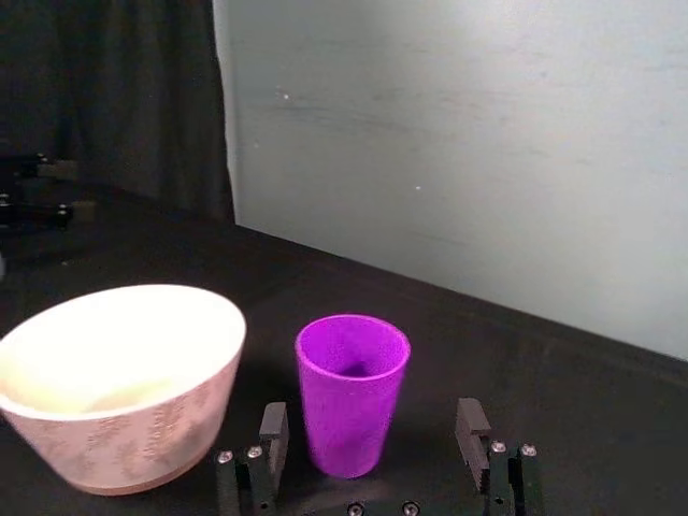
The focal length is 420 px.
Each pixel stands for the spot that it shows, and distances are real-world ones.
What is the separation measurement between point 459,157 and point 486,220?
0.121 m

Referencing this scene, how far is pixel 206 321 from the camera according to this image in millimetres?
295

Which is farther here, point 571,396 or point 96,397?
point 571,396

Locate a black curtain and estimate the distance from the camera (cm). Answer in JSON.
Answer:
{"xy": [109, 97], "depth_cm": 83.8}

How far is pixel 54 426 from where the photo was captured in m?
0.182

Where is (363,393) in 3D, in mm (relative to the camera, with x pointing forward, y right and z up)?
(222, 11, -71)

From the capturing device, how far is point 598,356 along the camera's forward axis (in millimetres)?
386

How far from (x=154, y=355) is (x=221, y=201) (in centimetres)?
74.0

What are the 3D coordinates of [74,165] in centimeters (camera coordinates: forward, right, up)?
(43.7, -28.0, 9.8)

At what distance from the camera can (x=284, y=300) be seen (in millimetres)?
454

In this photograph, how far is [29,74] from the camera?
0.738 meters

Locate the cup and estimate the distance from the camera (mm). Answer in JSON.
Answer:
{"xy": [352, 392], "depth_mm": 220}

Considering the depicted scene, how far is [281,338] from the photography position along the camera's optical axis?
1.284 feet

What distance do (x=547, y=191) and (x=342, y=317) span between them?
542mm

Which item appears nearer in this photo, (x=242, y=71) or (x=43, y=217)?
(x=43, y=217)

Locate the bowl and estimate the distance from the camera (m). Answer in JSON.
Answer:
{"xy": [119, 376], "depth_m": 0.293}

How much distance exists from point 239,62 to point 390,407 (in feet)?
2.942

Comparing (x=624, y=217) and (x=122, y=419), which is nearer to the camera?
(x=122, y=419)

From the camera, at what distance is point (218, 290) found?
0.465 meters

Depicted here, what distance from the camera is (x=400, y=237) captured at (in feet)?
2.772
